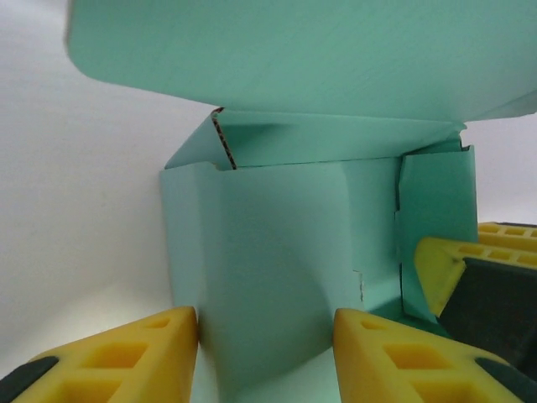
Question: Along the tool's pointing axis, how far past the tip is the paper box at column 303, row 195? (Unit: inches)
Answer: approximately 0.6 inches

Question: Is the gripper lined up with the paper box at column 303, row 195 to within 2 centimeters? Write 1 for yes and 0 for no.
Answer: 0

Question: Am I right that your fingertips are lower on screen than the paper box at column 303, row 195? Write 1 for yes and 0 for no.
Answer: 1

